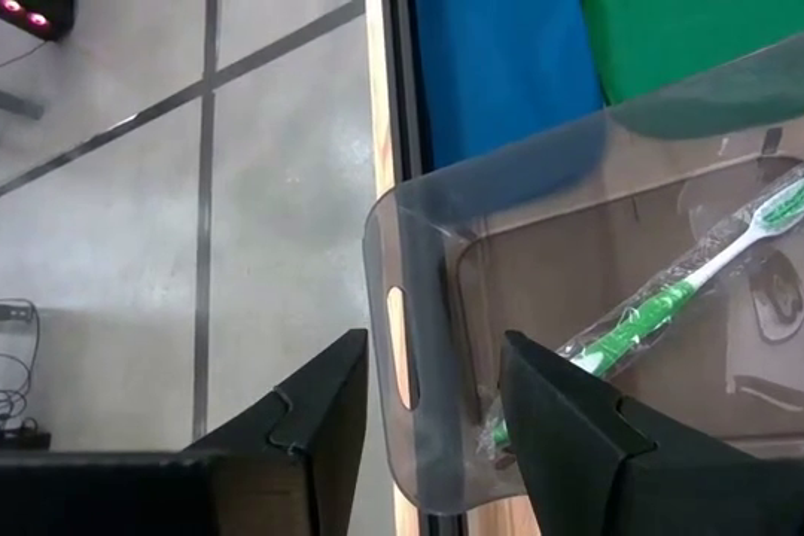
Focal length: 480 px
- Please give the three-axis offset from the jaws to the green toothbrush.
A) right: 0.15 m, up: 0.01 m and forward: 0.10 m B) left: 0.15 m, up: 0.01 m and forward: 0.10 m
- A
